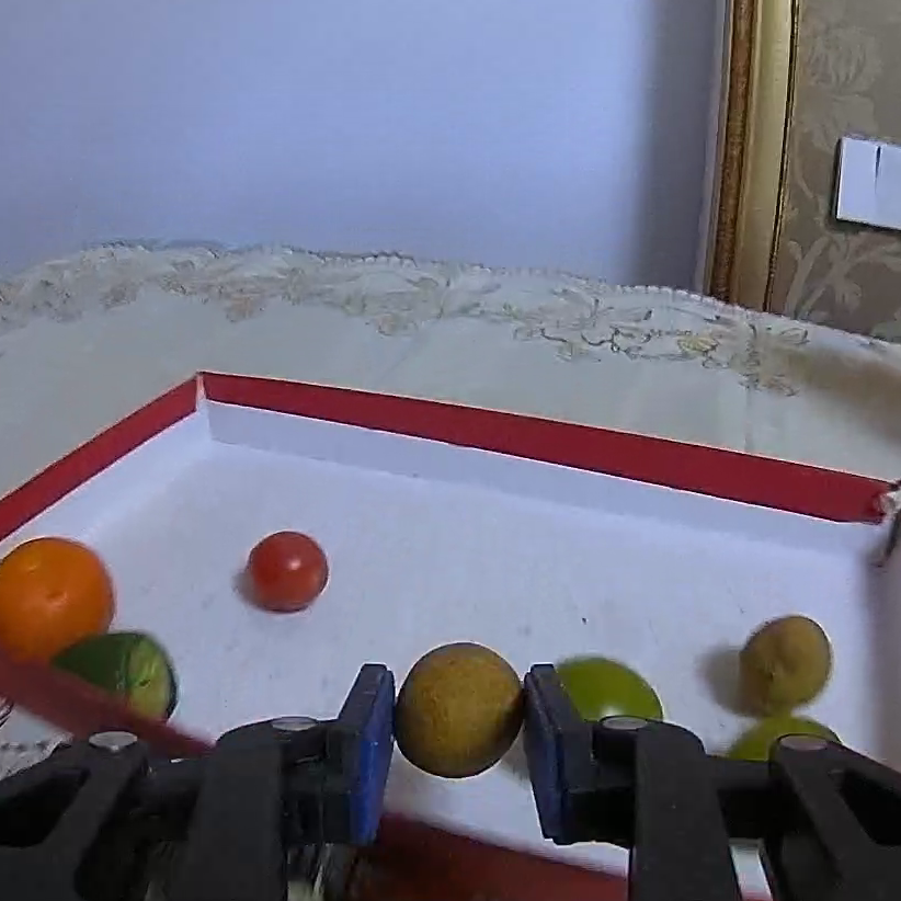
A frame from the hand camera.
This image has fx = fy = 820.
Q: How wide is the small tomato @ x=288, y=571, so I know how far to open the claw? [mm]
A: About 26 millimetres
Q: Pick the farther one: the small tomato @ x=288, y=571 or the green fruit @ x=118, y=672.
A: The small tomato
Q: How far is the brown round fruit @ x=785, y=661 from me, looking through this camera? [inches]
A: About 8.6 inches
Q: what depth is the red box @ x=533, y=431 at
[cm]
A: About 32.3 centimetres
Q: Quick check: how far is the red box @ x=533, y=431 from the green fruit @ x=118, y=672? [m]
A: About 0.184 metres
